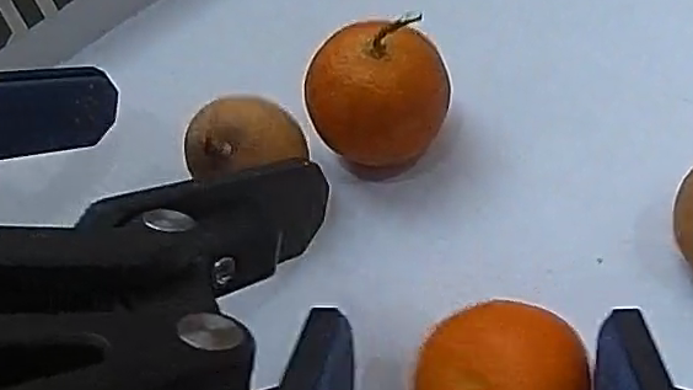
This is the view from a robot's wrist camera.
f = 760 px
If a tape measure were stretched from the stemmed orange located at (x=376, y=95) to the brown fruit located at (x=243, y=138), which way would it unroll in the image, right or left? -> left
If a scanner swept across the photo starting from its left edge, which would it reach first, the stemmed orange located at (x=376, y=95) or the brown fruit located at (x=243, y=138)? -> the brown fruit
